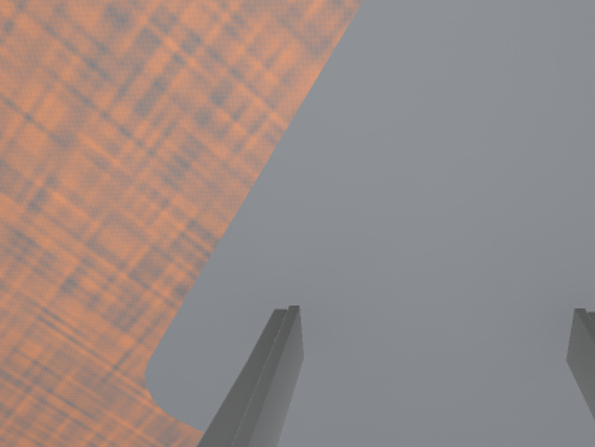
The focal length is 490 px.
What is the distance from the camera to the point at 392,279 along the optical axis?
0.10m

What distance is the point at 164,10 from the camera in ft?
0.30

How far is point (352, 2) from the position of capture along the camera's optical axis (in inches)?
3.31

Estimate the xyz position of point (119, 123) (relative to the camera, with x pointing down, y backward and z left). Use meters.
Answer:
(-0.019, -0.102, 0.032)

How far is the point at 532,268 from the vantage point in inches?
3.70

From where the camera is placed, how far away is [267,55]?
3.58 inches

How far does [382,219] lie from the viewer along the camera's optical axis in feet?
0.32

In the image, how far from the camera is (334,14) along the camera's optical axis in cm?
8.6

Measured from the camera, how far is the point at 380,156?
0.09 m

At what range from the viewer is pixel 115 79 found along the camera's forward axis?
0.325 ft
